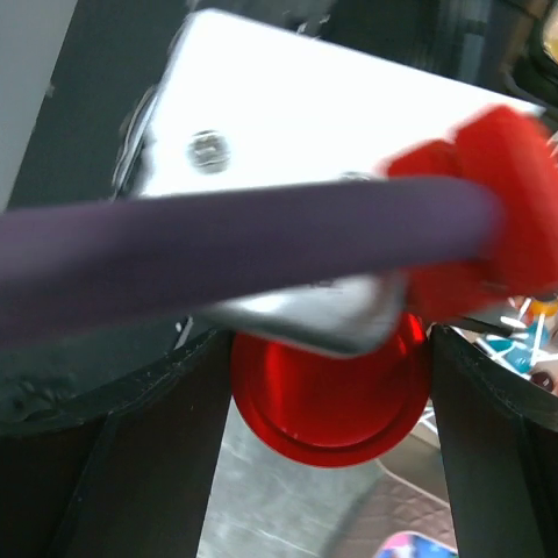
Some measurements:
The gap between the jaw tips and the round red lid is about 2.5 centimetres.
